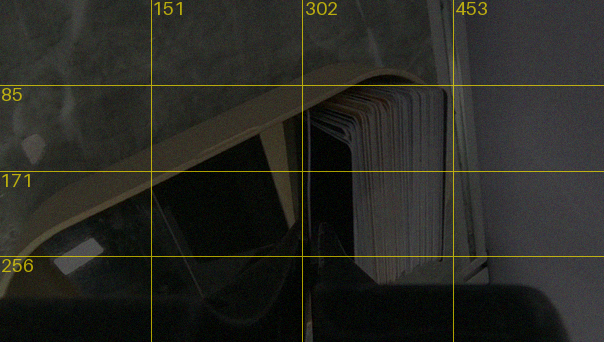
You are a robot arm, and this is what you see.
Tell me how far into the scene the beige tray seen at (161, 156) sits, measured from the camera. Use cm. About 15.7 cm
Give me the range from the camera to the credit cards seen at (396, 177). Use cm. About 17.1 cm
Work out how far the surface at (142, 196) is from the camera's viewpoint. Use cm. About 17.6 cm
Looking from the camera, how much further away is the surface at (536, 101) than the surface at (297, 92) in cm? About 7.9 cm
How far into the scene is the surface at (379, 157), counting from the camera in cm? About 16.5 cm
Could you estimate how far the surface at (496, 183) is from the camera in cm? About 31.4 cm
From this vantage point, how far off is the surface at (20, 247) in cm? About 13.4 cm
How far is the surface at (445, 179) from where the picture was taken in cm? About 18.5 cm
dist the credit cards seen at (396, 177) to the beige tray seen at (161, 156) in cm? About 9.6 cm
